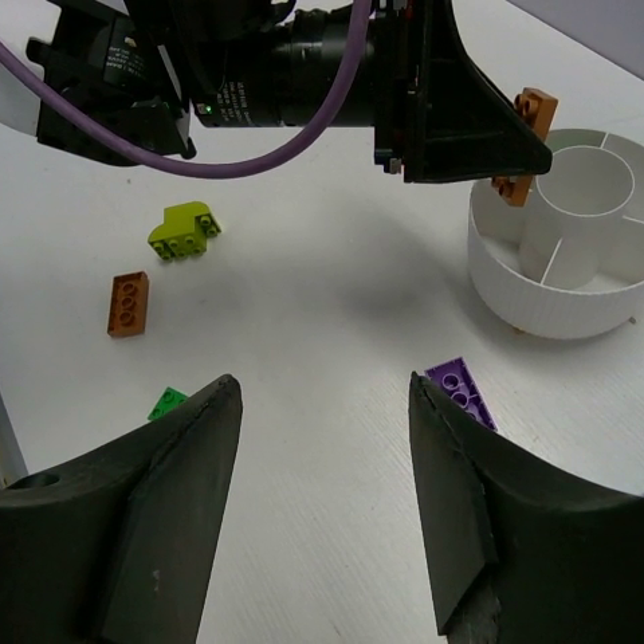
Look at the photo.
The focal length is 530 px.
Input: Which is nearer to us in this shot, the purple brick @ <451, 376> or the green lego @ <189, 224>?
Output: the purple brick
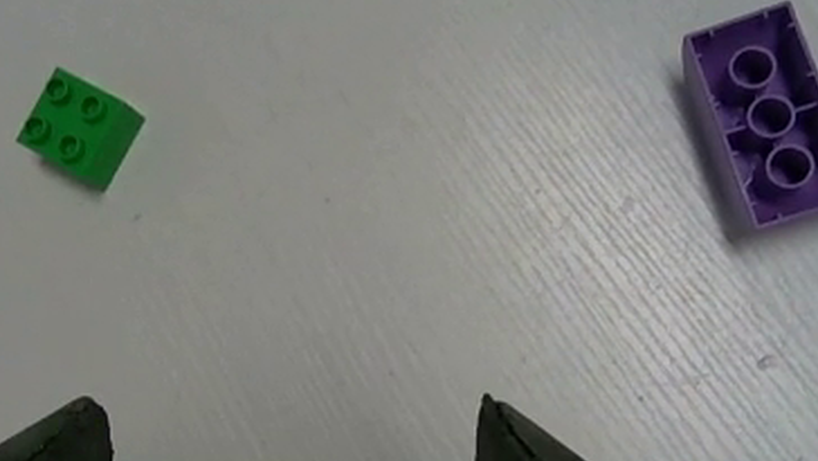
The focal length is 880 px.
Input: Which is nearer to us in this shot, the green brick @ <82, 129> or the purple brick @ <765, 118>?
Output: the purple brick
